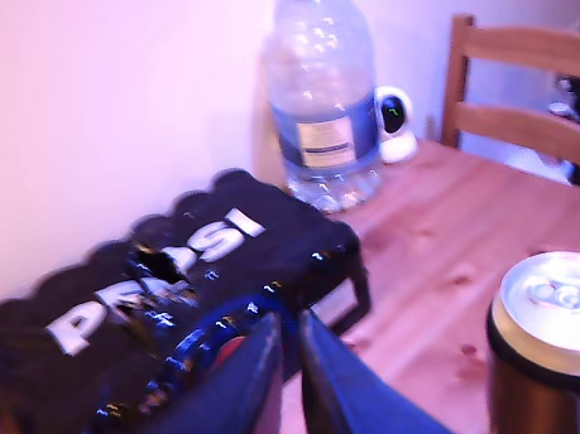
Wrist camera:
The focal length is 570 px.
[INFO] the surface at column 173, row 135 distance from lens: 74.9 centimeters
[INFO] larger camera distance the surface at column 201, row 389 or the surface at column 412, row 305: the surface at column 412, row 305
[INFO] the surface at column 466, row 218 or the surface at column 431, row 321 nearer camera: the surface at column 431, row 321
[INFO] camera-to-surface at column 561, row 273 distance: 24.7 centimeters
